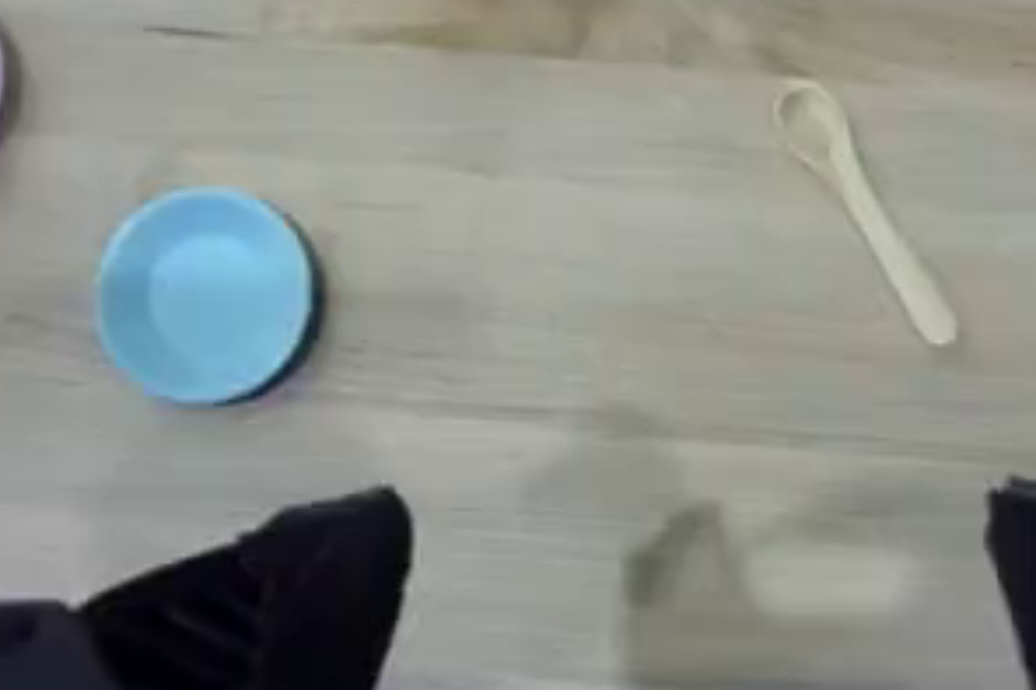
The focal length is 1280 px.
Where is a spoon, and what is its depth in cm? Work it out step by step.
Position in the image: (810, 117)
Opposite edges: (789, 82), (933, 346)
Span in pixels = sqrt((933 - 789)^2 + (346 - 82)^2) = 301 px
True span ≈ 11.0 cm
Distance = focal length * true span / span in pixels = 1280 * 11.0 / 301 = 46.8 cm
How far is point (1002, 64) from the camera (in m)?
0.470
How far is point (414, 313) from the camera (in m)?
0.468
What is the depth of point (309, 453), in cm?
46.5
